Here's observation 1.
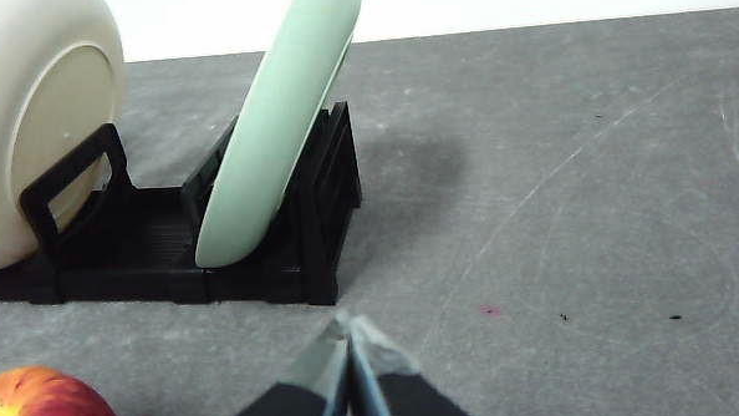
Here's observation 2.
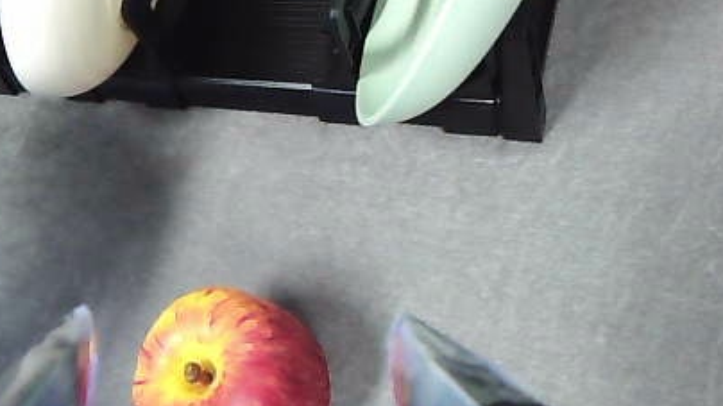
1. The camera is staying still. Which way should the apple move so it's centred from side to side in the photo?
right
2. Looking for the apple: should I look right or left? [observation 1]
left
